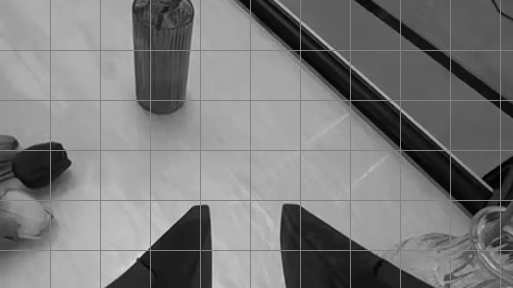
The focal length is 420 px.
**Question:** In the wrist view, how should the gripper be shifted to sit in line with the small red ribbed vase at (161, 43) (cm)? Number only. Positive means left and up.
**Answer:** [4.8, 1.4]

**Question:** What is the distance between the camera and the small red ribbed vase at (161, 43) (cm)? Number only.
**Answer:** 35.6

